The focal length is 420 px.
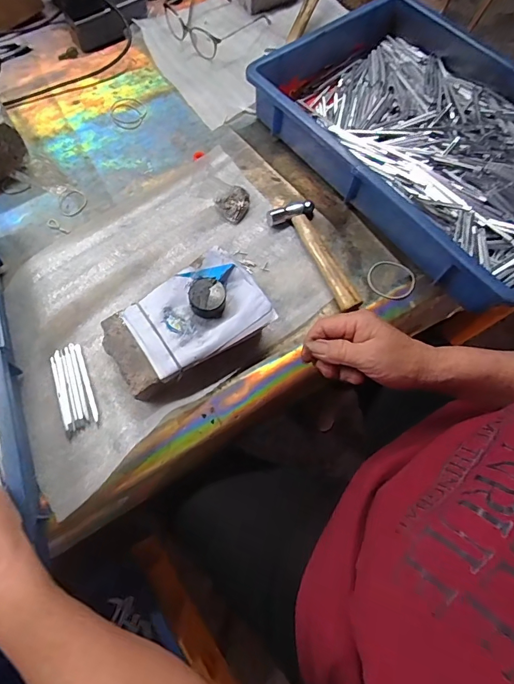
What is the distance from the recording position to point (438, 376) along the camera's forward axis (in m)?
0.372

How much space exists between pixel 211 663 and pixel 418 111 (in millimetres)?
926

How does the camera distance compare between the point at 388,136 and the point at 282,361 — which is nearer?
the point at 282,361

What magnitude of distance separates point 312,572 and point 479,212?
1.369 feet

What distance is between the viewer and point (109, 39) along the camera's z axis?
0.636 metres

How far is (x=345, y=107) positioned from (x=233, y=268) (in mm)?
312

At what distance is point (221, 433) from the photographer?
1.468 ft

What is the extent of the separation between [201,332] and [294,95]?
0.403 metres

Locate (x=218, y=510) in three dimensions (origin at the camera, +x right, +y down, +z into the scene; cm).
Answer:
(-4.8, 17.8, 47.9)

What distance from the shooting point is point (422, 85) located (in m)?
0.557

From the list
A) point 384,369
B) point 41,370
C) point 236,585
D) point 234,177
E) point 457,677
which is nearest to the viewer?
point 457,677

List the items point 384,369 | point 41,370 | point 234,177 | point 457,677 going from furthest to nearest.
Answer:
point 234,177
point 41,370
point 384,369
point 457,677

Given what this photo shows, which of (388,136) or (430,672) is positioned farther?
(388,136)

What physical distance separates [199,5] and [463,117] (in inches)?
18.57

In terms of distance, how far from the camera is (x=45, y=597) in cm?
27.1

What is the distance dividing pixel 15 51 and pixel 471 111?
2.234 feet

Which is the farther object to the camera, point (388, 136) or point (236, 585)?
point (388, 136)

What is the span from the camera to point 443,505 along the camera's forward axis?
11.78 inches

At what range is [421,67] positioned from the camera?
568mm

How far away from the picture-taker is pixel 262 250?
507mm

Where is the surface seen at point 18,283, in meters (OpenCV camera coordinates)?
(-0.281, -0.073, 0.448)

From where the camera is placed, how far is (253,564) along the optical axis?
47.2 cm

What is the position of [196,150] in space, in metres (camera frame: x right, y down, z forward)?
(-0.088, -0.274, 0.547)
